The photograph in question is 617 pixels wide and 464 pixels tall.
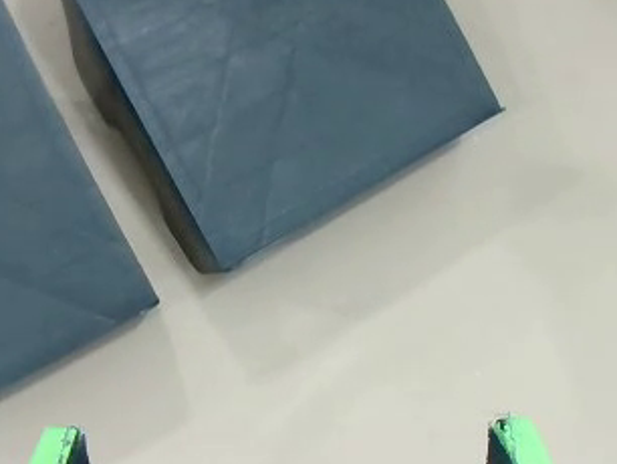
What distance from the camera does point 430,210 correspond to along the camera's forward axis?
501 mm

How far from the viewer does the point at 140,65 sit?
1.293 ft

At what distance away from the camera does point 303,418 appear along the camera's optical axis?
0.451 metres

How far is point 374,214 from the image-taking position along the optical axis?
19.39 inches

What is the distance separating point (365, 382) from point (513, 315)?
11.6cm

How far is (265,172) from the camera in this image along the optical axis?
16.35 inches

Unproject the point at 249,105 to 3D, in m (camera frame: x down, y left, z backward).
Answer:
(-0.072, 0.034, -0.413)

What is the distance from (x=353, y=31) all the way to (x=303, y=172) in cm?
9.4

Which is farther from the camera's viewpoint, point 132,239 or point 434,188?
point 434,188

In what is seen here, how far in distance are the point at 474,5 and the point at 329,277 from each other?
253 millimetres

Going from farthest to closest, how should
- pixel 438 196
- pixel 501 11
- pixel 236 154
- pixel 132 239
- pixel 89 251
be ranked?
pixel 501 11
pixel 438 196
pixel 132 239
pixel 236 154
pixel 89 251

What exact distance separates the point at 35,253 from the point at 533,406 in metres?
0.339

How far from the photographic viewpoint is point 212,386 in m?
0.446

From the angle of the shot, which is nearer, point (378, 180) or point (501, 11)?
point (378, 180)

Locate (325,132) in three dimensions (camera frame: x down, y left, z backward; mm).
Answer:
(-59, -10, -427)

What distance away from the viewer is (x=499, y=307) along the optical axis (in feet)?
1.616

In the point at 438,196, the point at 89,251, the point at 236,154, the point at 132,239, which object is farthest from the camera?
the point at 438,196

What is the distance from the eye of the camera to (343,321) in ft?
1.544

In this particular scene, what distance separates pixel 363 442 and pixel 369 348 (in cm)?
6.2

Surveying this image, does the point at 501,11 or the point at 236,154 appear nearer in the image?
the point at 236,154

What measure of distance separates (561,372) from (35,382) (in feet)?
1.166

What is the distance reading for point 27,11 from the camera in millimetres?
478

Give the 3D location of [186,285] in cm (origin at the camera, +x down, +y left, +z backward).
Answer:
(3.4, 7.7, -45.8)
